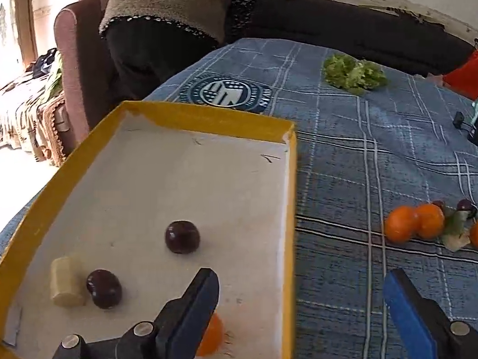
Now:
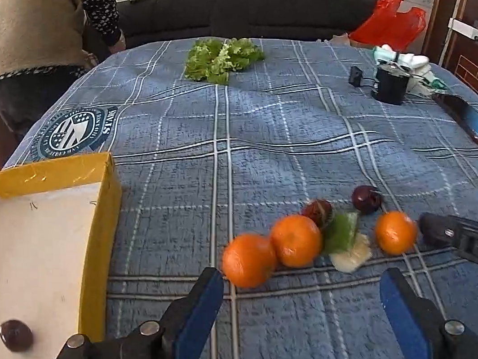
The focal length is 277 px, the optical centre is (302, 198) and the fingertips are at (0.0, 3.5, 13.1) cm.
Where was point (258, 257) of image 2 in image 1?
[412, 223]
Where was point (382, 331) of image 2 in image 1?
[469, 293]
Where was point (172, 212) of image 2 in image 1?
[337, 181]
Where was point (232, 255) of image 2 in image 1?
[396, 218]
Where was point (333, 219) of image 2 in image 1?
[451, 214]
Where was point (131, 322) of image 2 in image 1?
[306, 248]
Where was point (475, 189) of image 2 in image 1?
out of view
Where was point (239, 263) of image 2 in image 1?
[400, 224]
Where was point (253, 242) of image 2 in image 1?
[411, 212]
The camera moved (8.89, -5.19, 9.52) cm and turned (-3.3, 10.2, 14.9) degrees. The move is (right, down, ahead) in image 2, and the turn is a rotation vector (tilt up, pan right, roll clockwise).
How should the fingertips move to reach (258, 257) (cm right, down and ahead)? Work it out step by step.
In image 1: (412, 223)
Lens distortion: too large to triangulate
Estimated depth ≈ 17.0 cm
Right of the camera = (x - centre x) * depth / focal length = (258 - 302) * 17.0 / 277 = -2.7 cm
Down from the camera = (y - centre y) * depth / focal length = (257 - 198) * 17.0 / 277 = 3.6 cm
Offset = (right, down, depth) - fingertips = (-2.7, 3.6, 17.0) - (0.0, 3.5, 13.1) = (-2.7, 0.1, 3.9) cm
Between the fingers? no
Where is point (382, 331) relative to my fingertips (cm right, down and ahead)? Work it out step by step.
In image 1: (469, 293)
Lens distortion: large, but it mostly cancels out here
With the camera's turn undone = (469, 293) rotated by (3.3, -10.2, -14.9) degrees = (421, 233)
Shift in y = 233 - 331 = -98 px
Pixels from centre = 233 - 198 = 35 px
Depth = (focal length * move down - pixels from centre * move ahead) / shift = (277 * (-5.19) - 35 * 9.52) / (-98) = (-1437.63 - 333.2) / (-98) = -1770.83 / (-98) = 18.1 cm
Right of the camera ≈ 5.9 cm
Down from the camera ≈ 9.8 cm
Offset = (right, down, depth) - fingertips = (5.9, 9.8, 18.1) - (0.0, 3.5, 13.1) = (5.9, 6.3, 5.0) cm
Between the fingers? no
